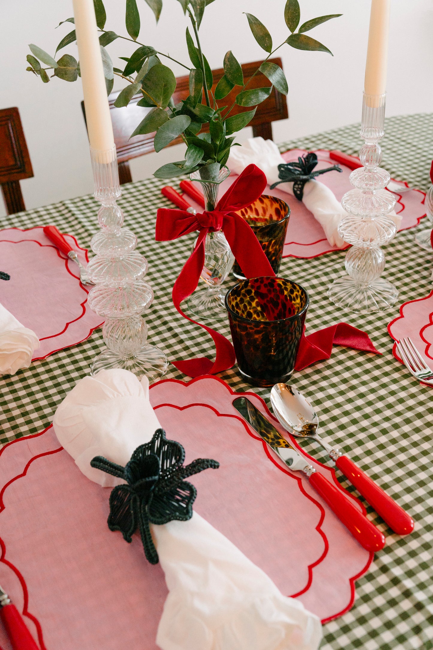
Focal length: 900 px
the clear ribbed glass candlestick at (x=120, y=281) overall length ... 23.6 cm
